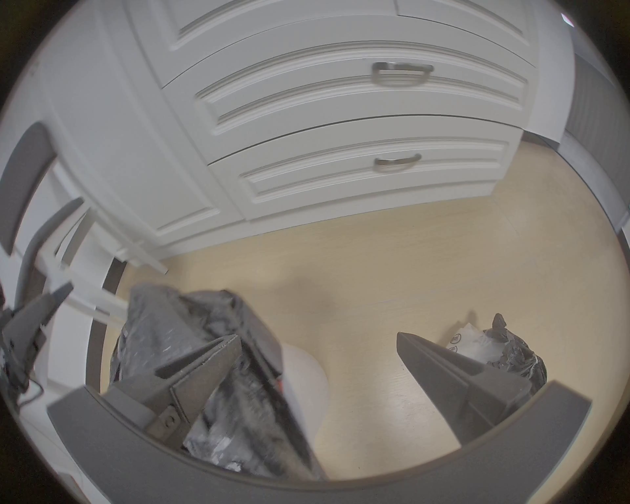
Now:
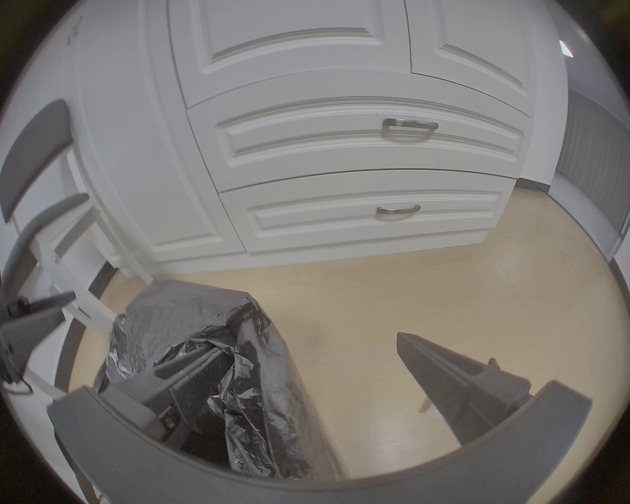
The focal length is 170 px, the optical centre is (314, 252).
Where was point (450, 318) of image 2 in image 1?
[456, 272]
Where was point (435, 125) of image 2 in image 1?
[431, 68]
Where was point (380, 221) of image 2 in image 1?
[379, 173]
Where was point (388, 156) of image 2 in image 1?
[382, 102]
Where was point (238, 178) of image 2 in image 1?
[224, 146]
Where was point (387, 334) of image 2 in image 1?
[392, 290]
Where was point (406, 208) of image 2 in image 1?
[406, 158]
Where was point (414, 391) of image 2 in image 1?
hidden
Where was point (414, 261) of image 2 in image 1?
[418, 214]
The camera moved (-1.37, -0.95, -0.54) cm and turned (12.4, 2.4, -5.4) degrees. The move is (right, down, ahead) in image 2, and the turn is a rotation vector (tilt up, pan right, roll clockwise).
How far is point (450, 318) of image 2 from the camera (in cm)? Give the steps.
In image 1: (456, 272)
Lens distortion: too large to triangulate
Depth ~ 32.3 cm
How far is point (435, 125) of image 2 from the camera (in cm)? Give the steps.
In image 1: (431, 68)
Lens distortion: too large to triangulate
Depth ~ 22.4 cm
